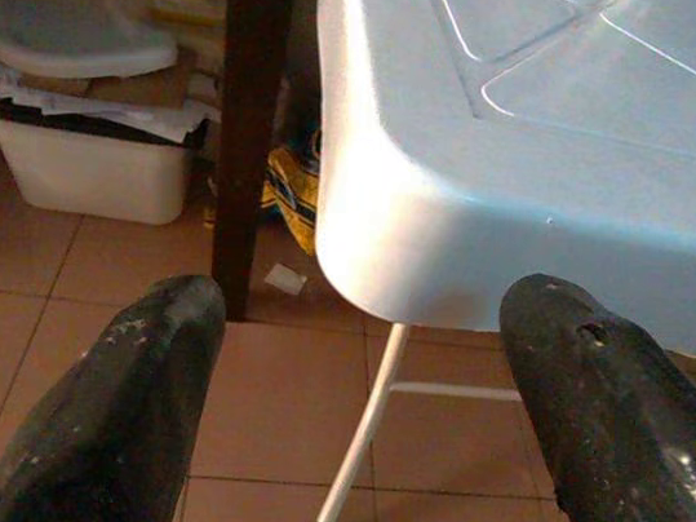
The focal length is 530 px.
please estimate depth for the spot at pixel [243, 233]
Answer in centimeters. -> 76.3 centimeters
how far away is the spot at pixel [156, 362] from the camera in this shot
Answer in centimeters. -> 6.7 centimeters
what depth is the spot at pixel [72, 71] at
Answer in centimeters. -> 84.9 centimeters
Guess how far the spot at pixel [162, 354] is from the lens. Answer in centimeters. -> 6.9 centimeters
